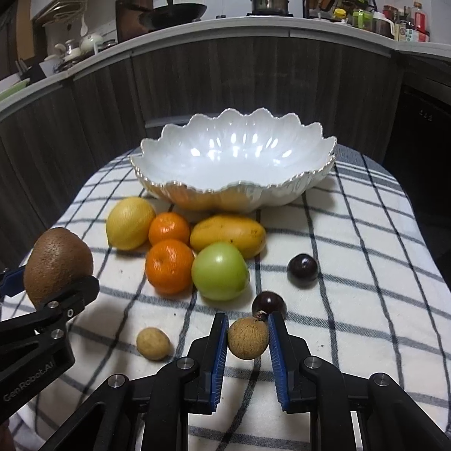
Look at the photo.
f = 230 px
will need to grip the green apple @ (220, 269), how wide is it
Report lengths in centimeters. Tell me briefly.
The green apple @ (220, 269) is approximately 4 cm in width.
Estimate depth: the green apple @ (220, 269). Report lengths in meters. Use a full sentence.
The range from the camera to the green apple @ (220, 269) is 0.18 m.
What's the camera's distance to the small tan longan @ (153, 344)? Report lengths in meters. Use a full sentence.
Looking through the camera, the small tan longan @ (153, 344) is about 0.15 m away.
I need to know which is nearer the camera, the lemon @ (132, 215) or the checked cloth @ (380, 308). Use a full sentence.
Of the lemon @ (132, 215) and the checked cloth @ (380, 308), nearest the camera position is the checked cloth.
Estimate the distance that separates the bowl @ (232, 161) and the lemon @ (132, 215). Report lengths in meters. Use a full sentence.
The Euclidean distance from the bowl @ (232, 161) to the lemon @ (132, 215) measures 0.21 m.
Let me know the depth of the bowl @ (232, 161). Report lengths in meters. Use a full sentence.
Seen from the camera, the bowl @ (232, 161) lies at a depth of 0.36 m.
